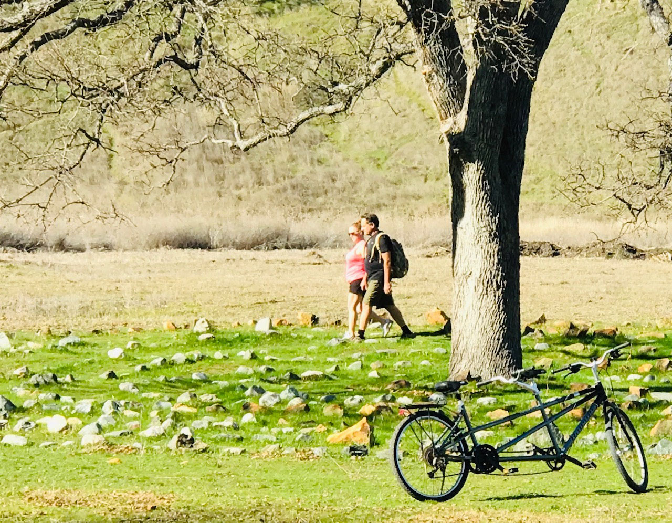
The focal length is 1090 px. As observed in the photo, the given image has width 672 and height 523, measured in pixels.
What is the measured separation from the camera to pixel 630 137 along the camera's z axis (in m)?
22.9

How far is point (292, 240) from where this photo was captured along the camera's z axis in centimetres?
6769

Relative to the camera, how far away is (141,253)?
58.0 m

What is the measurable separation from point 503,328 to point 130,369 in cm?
627

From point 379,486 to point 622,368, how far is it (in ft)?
27.7

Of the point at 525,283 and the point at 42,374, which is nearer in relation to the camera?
the point at 42,374

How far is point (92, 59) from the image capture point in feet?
64.1

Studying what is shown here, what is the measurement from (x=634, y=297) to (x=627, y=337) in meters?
13.6

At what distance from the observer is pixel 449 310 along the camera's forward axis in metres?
30.0

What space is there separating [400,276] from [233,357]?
3.68m

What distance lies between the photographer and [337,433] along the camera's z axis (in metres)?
12.5

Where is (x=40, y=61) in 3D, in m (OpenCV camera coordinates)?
(-4.26, -2.88, 15.71)

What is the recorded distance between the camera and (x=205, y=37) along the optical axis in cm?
1453

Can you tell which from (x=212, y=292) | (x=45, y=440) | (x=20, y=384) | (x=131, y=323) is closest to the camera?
(x=45, y=440)

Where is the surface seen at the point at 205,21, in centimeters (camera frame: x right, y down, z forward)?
(-169, -310, 1410)

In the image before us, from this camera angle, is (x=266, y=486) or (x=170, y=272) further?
(x=170, y=272)

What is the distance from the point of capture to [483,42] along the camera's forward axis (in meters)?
15.1

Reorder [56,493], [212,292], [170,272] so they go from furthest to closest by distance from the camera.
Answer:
1. [170,272]
2. [212,292]
3. [56,493]

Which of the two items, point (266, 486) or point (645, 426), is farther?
point (645, 426)

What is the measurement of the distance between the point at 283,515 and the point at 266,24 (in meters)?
13.9

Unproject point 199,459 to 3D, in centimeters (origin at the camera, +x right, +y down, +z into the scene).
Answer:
(-142, 206, 1136)

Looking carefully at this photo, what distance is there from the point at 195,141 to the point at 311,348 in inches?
173

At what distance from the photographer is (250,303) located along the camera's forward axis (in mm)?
31922
